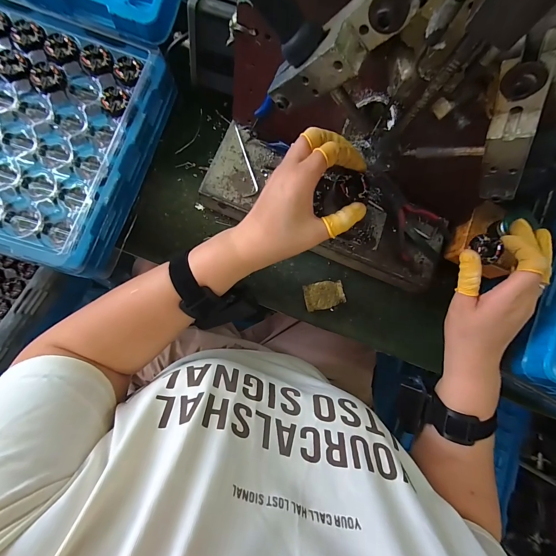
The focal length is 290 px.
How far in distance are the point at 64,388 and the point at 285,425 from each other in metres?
0.18

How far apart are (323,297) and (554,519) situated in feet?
2.48

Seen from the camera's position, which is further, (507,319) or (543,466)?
(543,466)

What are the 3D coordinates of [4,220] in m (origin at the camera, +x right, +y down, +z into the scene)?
(-0.280, -0.058, 0.292)

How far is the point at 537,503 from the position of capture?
637mm

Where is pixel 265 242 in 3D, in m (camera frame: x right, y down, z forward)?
(-0.011, -0.031, 0.252)

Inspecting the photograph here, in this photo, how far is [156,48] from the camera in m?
0.32

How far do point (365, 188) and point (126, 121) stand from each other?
268 mm

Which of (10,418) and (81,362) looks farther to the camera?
(81,362)

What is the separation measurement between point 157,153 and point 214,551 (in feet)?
1.31

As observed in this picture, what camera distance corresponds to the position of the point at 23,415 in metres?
0.19

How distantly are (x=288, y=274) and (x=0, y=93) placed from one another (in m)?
0.38

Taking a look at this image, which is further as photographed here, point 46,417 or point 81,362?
point 81,362

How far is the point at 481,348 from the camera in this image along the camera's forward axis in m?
0.29

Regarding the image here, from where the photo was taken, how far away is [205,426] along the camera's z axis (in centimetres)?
21.4

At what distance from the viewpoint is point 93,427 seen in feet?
0.71

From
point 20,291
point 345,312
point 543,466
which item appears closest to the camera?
point 345,312

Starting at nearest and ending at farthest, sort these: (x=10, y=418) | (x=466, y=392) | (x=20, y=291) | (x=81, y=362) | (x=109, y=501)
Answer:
(x=109, y=501), (x=10, y=418), (x=81, y=362), (x=466, y=392), (x=20, y=291)

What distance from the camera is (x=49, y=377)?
226mm

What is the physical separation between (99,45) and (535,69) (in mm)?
407

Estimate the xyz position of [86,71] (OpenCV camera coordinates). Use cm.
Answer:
(-21.5, -23.2, 32.0)

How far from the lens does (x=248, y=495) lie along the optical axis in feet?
0.62

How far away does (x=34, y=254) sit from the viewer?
0.28 m
